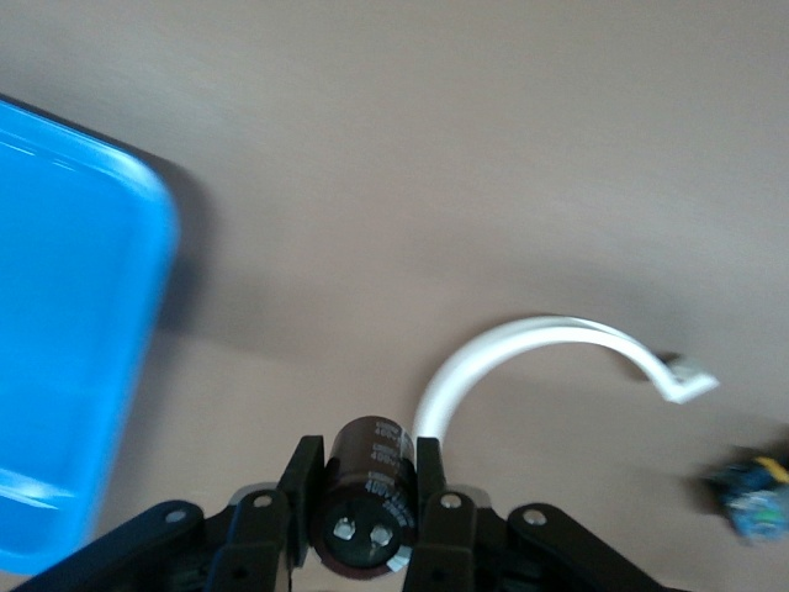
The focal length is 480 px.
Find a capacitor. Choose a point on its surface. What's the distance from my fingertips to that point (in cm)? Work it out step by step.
Where the fingertips would meet: at (368, 482), depth ~ 16.4 cm
Capacitor: at (365, 491), depth ~ 12.1 cm
Forward = object depth - fingertip depth = 12.1 - 16.4 = -4.3 cm
Right of the fingertips ~ 0.2 cm
Down from the fingertips ~ -1.4 cm
Total distance = sqrt(forward**2 + right**2 + down**2) = sqrt((-4.3)**2 + 0.2**2 + (-1.4)**2) = 4.5 cm
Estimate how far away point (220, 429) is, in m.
0.294
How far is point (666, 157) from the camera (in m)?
0.259
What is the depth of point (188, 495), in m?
0.303
